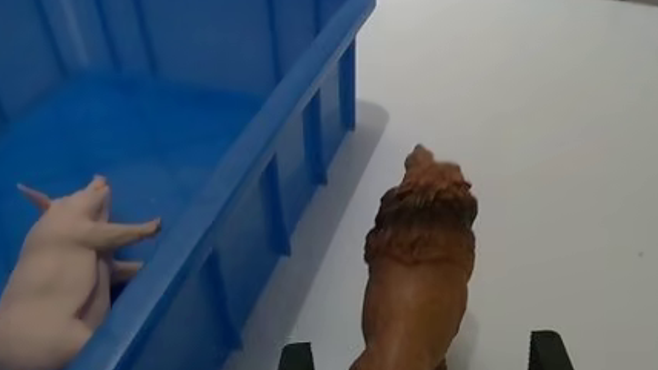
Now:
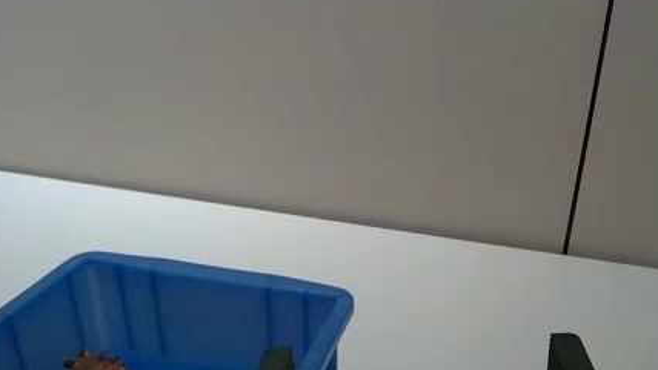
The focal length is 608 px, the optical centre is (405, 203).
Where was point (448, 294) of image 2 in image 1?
[483, 31]
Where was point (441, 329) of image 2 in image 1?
[476, 64]
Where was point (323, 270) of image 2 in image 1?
hidden
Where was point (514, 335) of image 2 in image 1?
[560, 73]
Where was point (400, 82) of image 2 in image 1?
out of view
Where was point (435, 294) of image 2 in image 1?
[469, 31]
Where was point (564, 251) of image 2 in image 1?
out of view
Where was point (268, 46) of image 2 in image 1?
out of view
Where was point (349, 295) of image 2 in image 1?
out of view
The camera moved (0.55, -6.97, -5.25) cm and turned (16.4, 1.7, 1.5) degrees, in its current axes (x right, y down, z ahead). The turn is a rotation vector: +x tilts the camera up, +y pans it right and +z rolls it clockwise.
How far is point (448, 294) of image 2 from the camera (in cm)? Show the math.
In image 1: (483, 31)
Lens distortion: small
Corrected for the turn = (483, 31) rotated by (-16.4, -1.7, -1.5) degrees = (460, 208)
Disparity in y = 208 - 294 = -86 px
Pixels from centre = 208 - 203 = 5 px
Depth = (focal length * move down - pixels from centre * move ahead) / disparity = (608 * (-6.97) - 5 * (-5.25)) / (-86) = (-4237.76 - (-26.25)) / (-86) = -4211.51 / (-86) = 49.0 cm
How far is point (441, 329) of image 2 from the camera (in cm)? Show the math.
In image 1: (476, 64)
Lens distortion: small
Corrected for the turn = (476, 64) rotated by (-16.4, -1.7, -1.5) degrees = (455, 239)
Disparity in y = 239 - 329 = -90 px
Pixels from centre = 239 - 203 = 36 px
Depth = (focal length * move down - pixels from centre * move ahead) / disparity = (608 * (-6.97) - 36 * (-5.25)) / (-90) = (-4237.76 - (-189)) / (-90) = -4048.76 / (-90) = 45.0 cm
